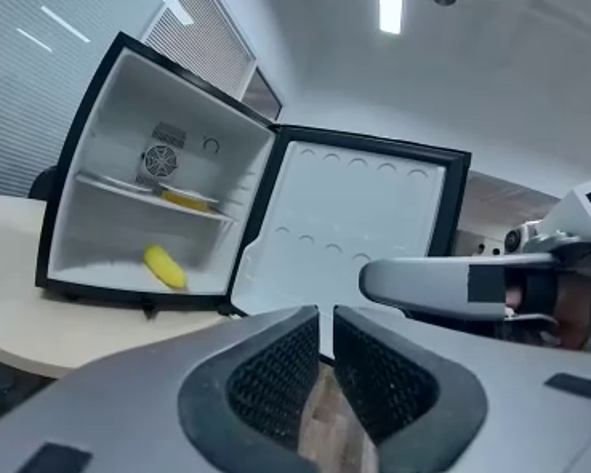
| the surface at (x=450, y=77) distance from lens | 7.1 feet. |
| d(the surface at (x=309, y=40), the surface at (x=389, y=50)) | 3.6 feet. |
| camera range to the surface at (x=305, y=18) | 7.3 feet. |
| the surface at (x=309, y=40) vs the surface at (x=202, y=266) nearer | The surface at (x=202, y=266). |
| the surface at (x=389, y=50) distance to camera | 7.7 feet. |
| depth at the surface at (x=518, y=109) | 6.2 feet. |
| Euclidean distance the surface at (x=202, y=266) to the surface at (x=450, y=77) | 10.7 feet. |
